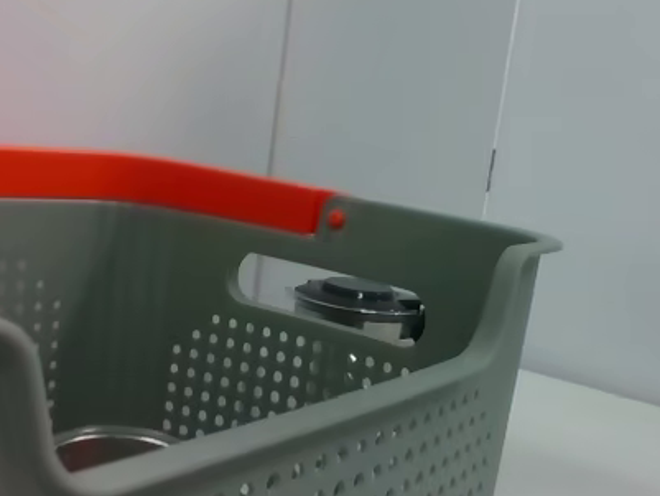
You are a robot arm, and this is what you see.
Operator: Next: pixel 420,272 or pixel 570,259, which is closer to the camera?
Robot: pixel 420,272
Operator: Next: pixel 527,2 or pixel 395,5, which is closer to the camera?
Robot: pixel 395,5
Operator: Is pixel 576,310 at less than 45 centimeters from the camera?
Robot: No.
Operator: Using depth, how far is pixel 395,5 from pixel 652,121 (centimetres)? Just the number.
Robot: 28.2
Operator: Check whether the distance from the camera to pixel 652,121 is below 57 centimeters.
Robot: No.
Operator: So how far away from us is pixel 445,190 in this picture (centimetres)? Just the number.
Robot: 93.0
